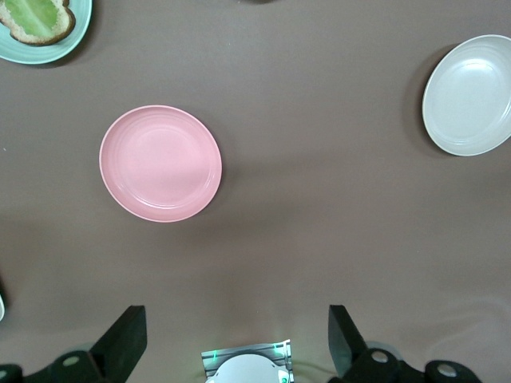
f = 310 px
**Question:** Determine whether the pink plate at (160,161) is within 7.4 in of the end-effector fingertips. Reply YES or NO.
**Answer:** NO

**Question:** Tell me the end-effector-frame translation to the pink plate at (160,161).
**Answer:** left by 6.2 in, up by 3.4 in, forward by 14.8 in

